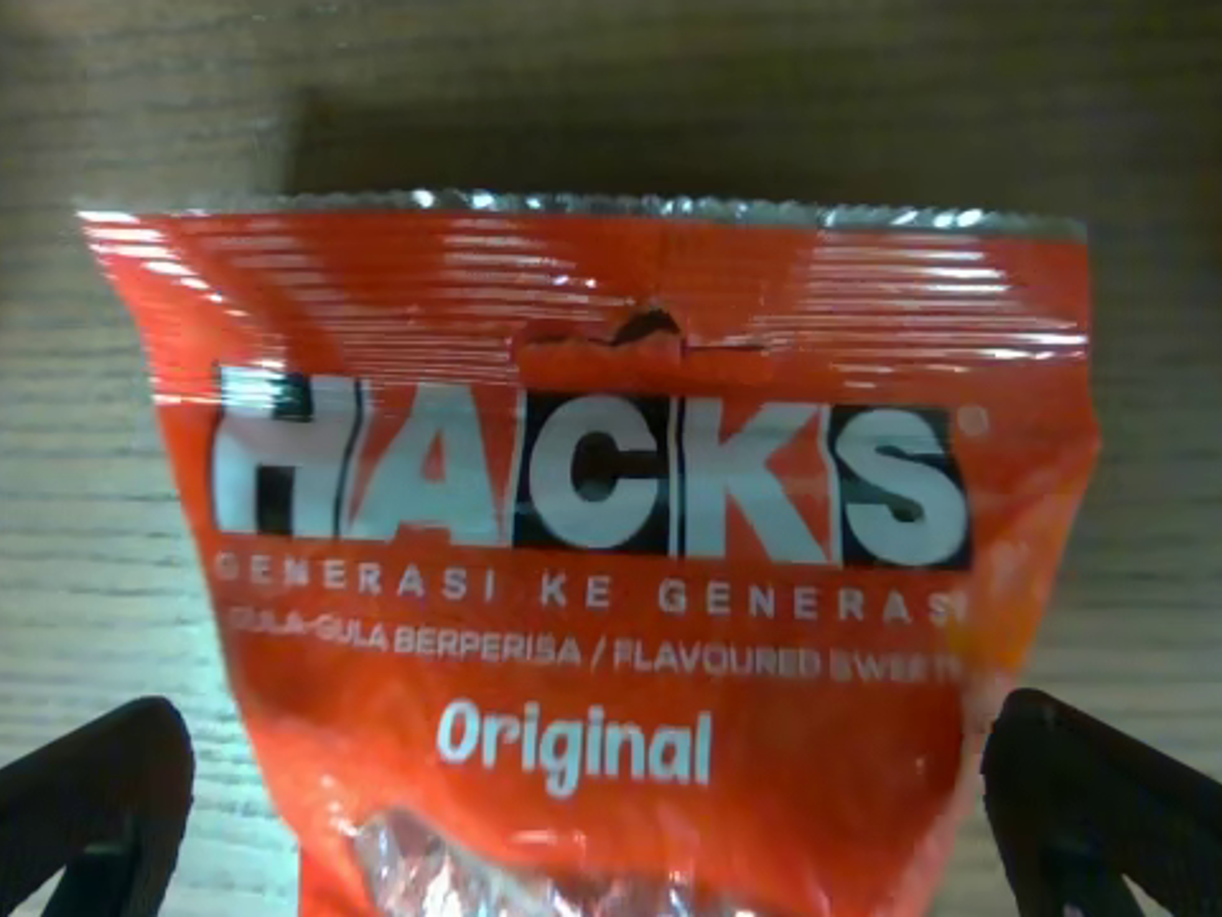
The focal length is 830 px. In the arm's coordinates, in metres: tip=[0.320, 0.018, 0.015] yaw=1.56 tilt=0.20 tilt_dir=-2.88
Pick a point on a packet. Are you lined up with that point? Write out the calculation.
Packet: pixel (614, 485)
Spot straight below the gripper: (578, 758)
Gap right in the picture ≈ 0.004 m
Gap up in the picture ≈ 0.032 m
Picture right, in the arm's axes = (cos(yaw), sin(yaw)) = (cos(1.56), sin(1.56)) = (0.011, 1.000)
Picture up, in the arm's axes = (-sin(yaw), cos(yaw)) = (-1.000, 0.011)
Move = gap right × picture right + gap up × picture up = 0.004 × (0.011, 1.000) + 0.032 × (-1.000, 0.011) = (-0.032, 0.004) m
Target = tip + move = (0.320, 0.018) + (-0.032, 0.004) = (0.288, 0.022) m
Distance to move = √((-0.032)² + 0.004²) = 0.032 m
Lined up (within 0.02 m)? 0.032 ≥ 0.02, so no
